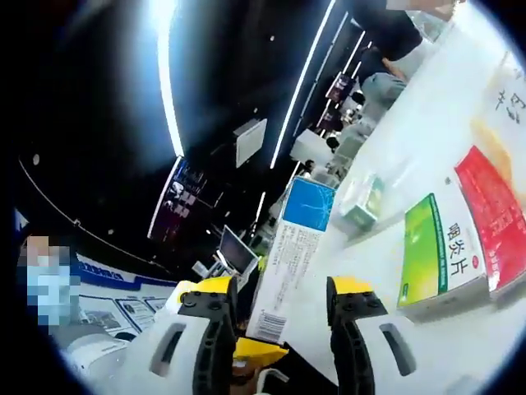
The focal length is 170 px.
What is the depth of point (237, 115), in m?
2.908
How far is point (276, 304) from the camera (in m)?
0.103
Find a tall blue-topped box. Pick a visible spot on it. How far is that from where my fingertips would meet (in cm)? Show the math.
Where the fingertips would meet: at (294, 270), depth ≈ 12.8 cm
Tall blue-topped box: at (292, 263), depth ≈ 10.7 cm
Ahead = object depth − fingertip depth = 10.7 − 12.8 = -2.1 cm
Right of the fingertips ≈ -0.3 cm
Down from the fingertips ≈ -1.4 cm
Straight-line distance = √(ahead² + right² + down²) = √((-2.1)² + (-0.3)² + (-1.4)²) = 2.5 cm
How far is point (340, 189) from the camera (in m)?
0.924
